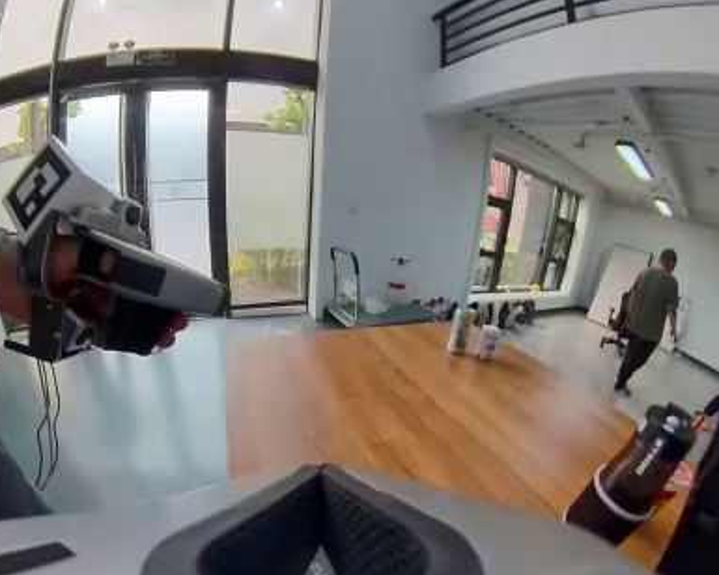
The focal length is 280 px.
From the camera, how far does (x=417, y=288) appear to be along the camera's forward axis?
3.530 metres

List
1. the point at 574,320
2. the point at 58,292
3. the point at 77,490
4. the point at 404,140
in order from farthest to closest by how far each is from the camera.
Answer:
the point at 574,320
the point at 404,140
the point at 77,490
the point at 58,292

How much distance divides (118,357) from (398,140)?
11.274 ft

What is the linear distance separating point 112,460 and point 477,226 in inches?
171.55

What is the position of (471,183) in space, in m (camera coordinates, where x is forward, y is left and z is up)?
(3.565, -1.451, 1.352)

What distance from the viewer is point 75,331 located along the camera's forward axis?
0.473 ft

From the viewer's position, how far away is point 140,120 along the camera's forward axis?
204.0 centimetres

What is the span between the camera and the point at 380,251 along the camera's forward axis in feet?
10.441

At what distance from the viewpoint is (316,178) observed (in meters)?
2.839

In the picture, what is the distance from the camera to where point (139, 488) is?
830mm

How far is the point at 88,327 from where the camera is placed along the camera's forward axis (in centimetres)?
15.7

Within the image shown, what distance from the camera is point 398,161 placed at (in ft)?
9.928

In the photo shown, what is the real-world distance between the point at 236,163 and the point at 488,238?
372.5 cm

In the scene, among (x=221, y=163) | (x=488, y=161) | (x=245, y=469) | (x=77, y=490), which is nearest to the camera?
(x=245, y=469)

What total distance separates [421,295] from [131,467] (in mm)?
3347

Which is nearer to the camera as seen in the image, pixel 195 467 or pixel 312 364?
pixel 312 364

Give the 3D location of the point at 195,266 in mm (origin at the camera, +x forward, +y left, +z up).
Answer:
(2631, 1681, 264)

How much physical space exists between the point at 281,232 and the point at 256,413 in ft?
8.803

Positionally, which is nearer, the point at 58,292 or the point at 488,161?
the point at 58,292

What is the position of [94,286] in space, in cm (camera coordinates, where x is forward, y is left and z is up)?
(16.2, 20.0, 0.8)

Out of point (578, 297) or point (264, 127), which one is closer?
point (264, 127)

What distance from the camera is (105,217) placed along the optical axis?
0.559 ft

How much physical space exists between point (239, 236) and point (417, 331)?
2350 millimetres
